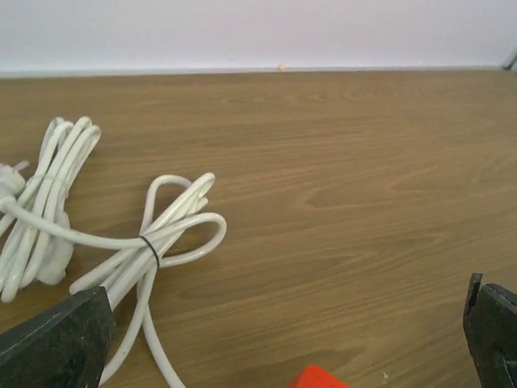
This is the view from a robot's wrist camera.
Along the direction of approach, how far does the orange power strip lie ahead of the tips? 57 mm.
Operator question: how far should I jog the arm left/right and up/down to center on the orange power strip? Move 14 mm right and 108 mm down to align with the orange power strip.
